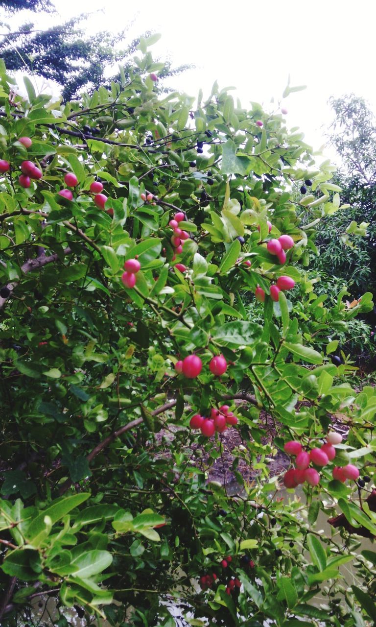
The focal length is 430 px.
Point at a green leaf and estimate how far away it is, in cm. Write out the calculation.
Location: (317, 552)
Edge pixels: (310, 533), (323, 570)
Apparent span = sqrt((323 - 310)^2 + (570 - 533)^2) = 39 px
Actual span: about 4.4 cm
Distance = focal length * actual span / apparent span = 430 * 4.4 / 39 = 48.5 cm
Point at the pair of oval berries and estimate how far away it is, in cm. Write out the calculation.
Location: (197, 366)
Edge pixels: (175, 367), (226, 365)
Apparent span = sqrt((226 - 175)^2 + (367 - 365)^2) = 51 px
Actual span: about 5.3 cm
Distance = focal length * actual span / apparent span = 430 * 5.3 / 51 = 44.7 cm
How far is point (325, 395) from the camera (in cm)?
48.7
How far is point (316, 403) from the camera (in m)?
0.490
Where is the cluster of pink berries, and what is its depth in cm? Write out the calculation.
Location: (317, 460)
Edge pixels: (287, 470), (355, 466)
Apparent span = sqrt((355 - 287)^2 + (470 - 466)^2) = 68 px
Actual span: about 7.5 cm
Distance = focal length * actual span / apparent span = 430 * 7.5 / 68 = 47.4 cm
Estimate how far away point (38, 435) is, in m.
0.652
